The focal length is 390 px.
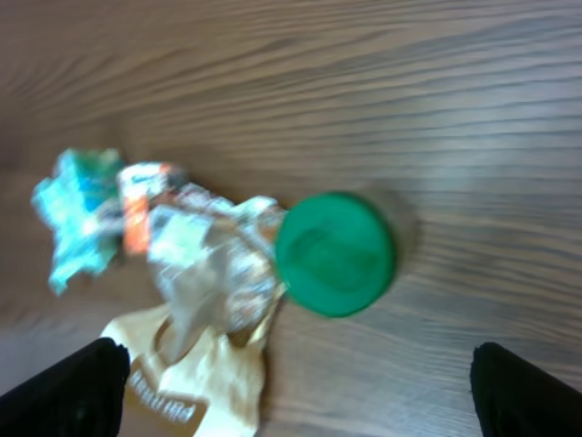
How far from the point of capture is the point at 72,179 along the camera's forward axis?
337mm

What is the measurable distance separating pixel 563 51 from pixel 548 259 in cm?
12.0

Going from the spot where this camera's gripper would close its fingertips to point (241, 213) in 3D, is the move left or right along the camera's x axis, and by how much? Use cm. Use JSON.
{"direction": "left", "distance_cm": 3.9}

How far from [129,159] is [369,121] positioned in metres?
0.233

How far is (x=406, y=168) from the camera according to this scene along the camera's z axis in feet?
0.859

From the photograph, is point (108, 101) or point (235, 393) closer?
point (235, 393)

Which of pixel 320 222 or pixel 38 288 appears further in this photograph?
pixel 38 288

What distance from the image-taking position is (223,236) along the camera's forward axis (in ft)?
0.939

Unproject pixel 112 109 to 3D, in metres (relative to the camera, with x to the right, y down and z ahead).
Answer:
(-0.171, -0.104, 0.382)

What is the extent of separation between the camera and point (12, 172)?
0.464 metres

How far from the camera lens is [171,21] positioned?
0.339m

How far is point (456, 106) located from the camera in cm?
24.4

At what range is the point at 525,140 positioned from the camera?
0.750ft

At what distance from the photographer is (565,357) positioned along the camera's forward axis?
229 mm

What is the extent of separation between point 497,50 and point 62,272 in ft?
1.317

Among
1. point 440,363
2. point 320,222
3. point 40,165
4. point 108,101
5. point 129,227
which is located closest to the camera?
point 320,222

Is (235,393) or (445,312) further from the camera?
(235,393)

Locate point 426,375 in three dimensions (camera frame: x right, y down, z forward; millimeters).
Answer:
(94, 109, 269)

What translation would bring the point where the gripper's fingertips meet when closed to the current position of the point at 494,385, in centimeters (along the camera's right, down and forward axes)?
(4.0, 0.2, -1.2)

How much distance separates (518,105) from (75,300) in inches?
17.73

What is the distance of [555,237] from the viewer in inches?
8.90

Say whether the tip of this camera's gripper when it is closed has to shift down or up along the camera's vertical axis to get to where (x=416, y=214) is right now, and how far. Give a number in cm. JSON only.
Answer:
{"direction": "up", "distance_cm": 3.7}

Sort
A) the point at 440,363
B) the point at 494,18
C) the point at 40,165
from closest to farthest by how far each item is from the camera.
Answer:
the point at 494,18
the point at 440,363
the point at 40,165

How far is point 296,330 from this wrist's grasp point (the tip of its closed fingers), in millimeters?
224

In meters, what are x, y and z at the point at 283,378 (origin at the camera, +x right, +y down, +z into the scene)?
(-0.006, 0.130, 0.322)

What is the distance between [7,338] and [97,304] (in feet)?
0.600

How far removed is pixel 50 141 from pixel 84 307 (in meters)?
0.181
